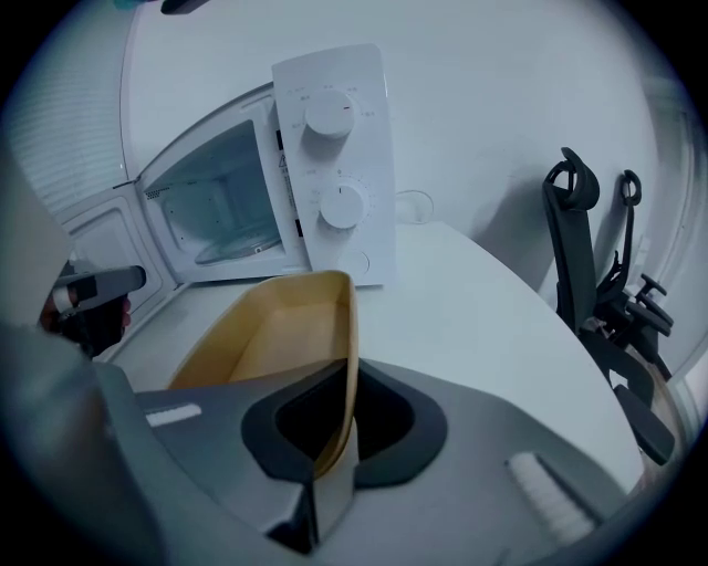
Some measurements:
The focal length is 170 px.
**Question:** Which one is less deep in the scene, the spot at column 416, row 201 or the white microwave at column 332, row 166?
**Answer:** The white microwave at column 332, row 166

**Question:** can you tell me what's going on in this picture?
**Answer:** a gripper is holding a tan, open container over a white table, with an open white microwave in front of it and black office chairs off to the right.

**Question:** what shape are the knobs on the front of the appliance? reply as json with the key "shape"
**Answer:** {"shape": "round"}

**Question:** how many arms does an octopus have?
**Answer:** eight

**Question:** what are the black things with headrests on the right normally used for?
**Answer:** sitting at a desk

